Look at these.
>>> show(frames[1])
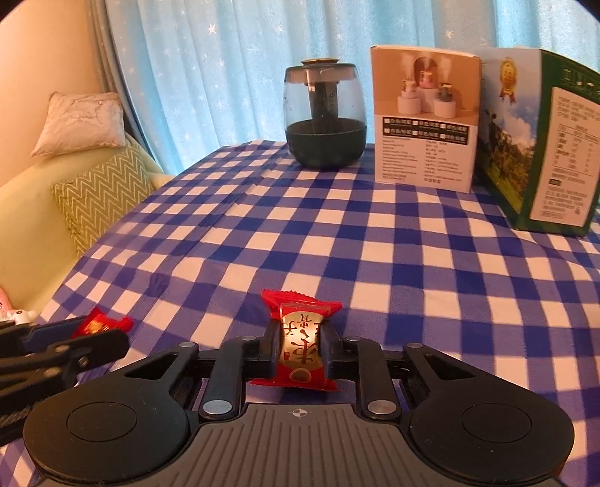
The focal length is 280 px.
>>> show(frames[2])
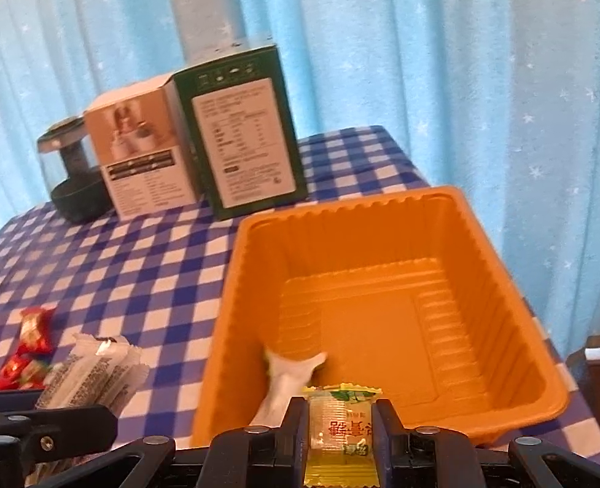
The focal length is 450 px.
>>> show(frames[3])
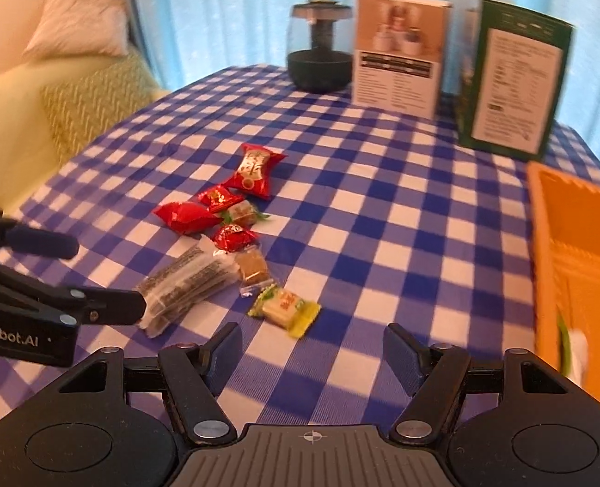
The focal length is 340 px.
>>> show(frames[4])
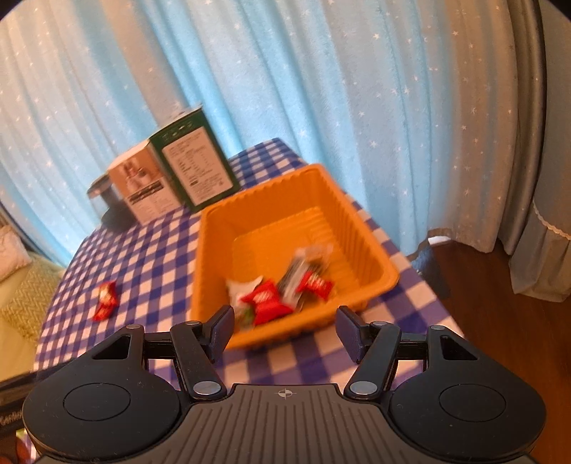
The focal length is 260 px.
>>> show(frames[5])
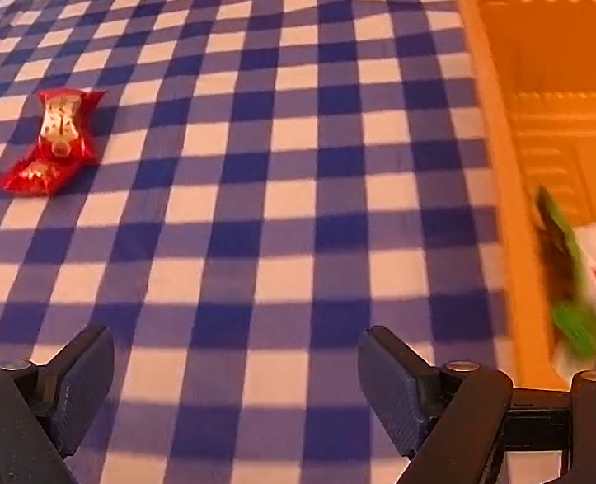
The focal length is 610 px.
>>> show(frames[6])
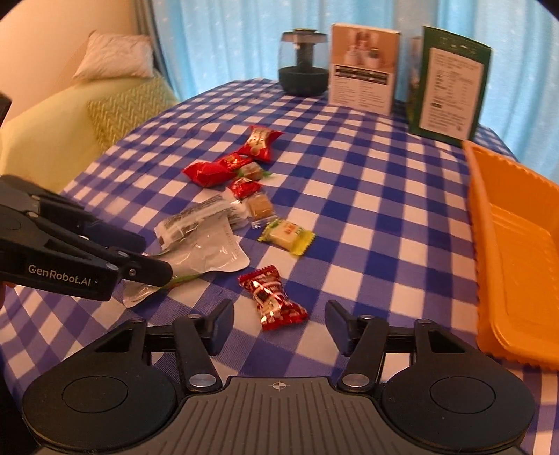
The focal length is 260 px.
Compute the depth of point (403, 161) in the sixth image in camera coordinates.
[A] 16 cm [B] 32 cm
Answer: [B] 32 cm
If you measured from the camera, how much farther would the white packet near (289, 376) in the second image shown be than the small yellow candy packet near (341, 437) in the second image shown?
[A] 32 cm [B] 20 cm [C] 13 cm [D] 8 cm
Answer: [B] 20 cm
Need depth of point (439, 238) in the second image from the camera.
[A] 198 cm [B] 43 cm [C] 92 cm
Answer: [B] 43 cm
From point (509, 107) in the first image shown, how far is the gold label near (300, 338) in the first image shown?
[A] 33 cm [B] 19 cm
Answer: [A] 33 cm
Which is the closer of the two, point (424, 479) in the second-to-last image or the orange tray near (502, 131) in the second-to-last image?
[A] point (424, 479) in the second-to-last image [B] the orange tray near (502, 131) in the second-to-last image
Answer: [A] point (424, 479) in the second-to-last image
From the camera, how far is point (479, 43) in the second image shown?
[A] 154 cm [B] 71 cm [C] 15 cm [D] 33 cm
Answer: [B] 71 cm
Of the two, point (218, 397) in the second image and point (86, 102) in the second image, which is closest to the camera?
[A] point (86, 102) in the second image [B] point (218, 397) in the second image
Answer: [B] point (218, 397) in the second image
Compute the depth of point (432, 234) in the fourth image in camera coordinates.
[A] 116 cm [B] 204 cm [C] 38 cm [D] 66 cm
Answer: [A] 116 cm
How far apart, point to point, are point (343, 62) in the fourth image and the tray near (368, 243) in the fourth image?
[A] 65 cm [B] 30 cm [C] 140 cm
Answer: [A] 65 cm
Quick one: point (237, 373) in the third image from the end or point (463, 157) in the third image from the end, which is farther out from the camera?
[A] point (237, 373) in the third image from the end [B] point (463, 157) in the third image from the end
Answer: [B] point (463, 157) in the third image from the end
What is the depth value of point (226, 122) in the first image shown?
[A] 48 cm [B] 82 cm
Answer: [B] 82 cm
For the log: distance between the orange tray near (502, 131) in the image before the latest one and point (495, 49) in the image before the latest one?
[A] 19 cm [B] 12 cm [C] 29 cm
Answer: [B] 12 cm
